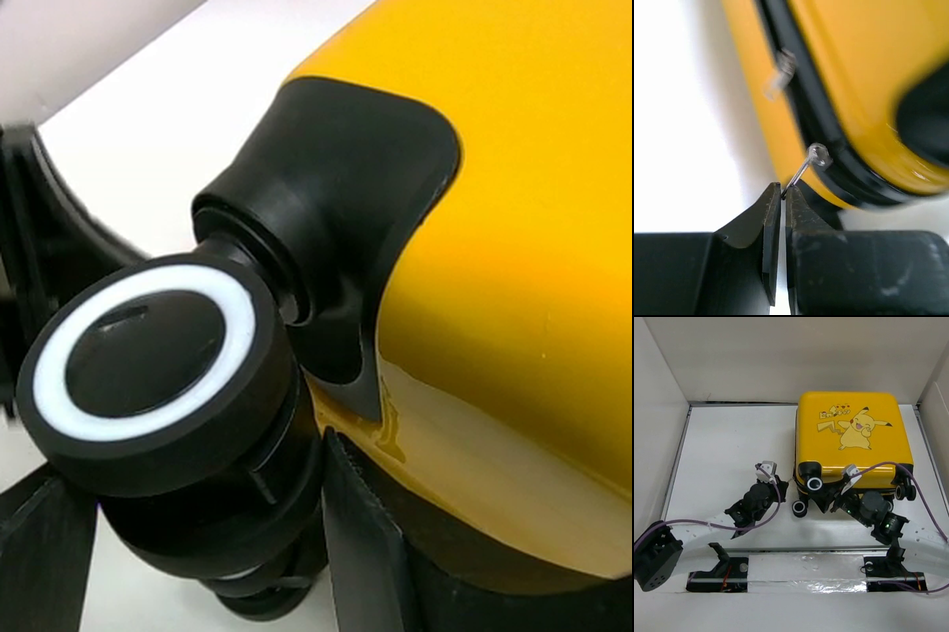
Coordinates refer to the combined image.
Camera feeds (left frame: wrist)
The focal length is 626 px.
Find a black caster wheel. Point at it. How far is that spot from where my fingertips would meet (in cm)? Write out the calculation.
Where the fingertips would meet: pixel (211, 449), depth ≈ 14.9 cm
Black caster wheel: pixel (150, 364), depth ≈ 11.4 cm
Forward = object depth - fingertip depth = 11.4 - 14.9 = -3.5 cm
Right of the fingertips ≈ -1.0 cm
Down from the fingertips ≈ -2.0 cm
Total distance = √(forward² + right² + down²) = √((-3.5)² + (-1.0)² + (-2.0)²) = 4.2 cm
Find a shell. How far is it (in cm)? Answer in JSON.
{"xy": [577, 223], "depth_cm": 11.7}
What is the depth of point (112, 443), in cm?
10.4
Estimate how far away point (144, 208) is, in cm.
51.8
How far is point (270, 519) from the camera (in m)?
0.12
